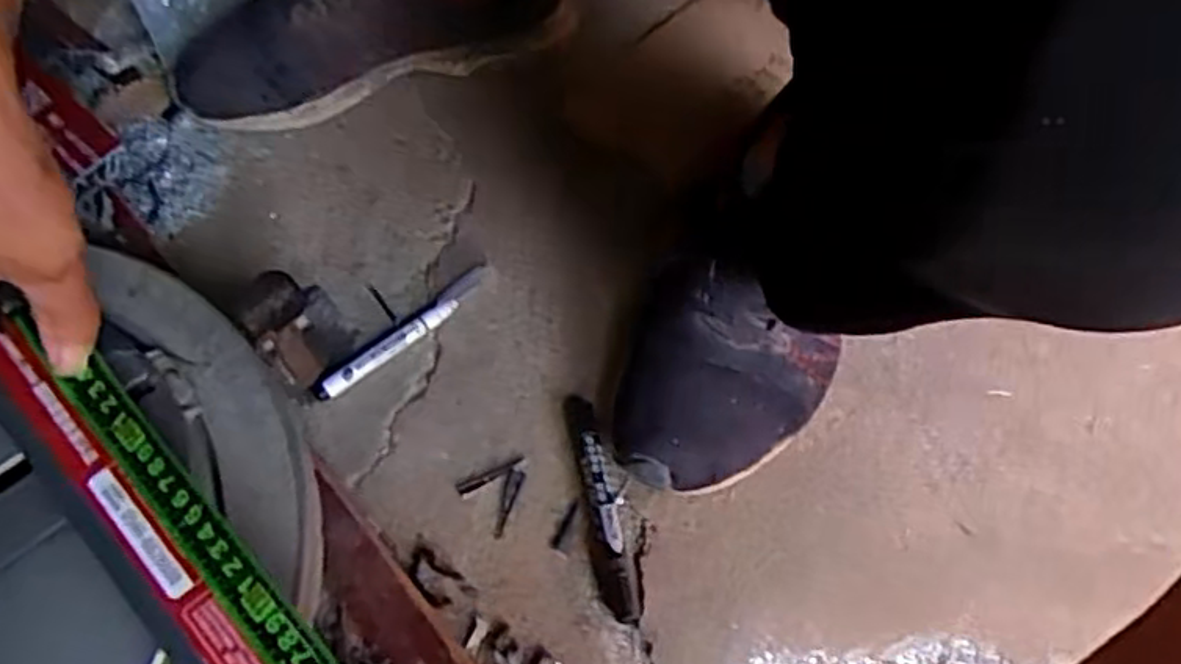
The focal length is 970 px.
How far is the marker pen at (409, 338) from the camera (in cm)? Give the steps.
Opposite edges: (315, 400), (486, 275)
Real size parallel to the image plane: about 13.3 cm
Size in pixels = sqrt((486 - 315)^2 + (400 - 275)^2) = 212 px
Depth = focal length * real size / size in pixels = 970 * 13.3 / 212 = 60.9 cm
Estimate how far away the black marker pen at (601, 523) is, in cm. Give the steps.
Opposite edges: (581, 397), (625, 624)
Real size parallel to the image plane: about 13.1 cm
Size in pixels = sqrt((625 - 581)^2 + (624 - 397)^2) = 231 px
Depth = focal length * real size / size in pixels = 970 * 13.1 / 231 = 55.0 cm
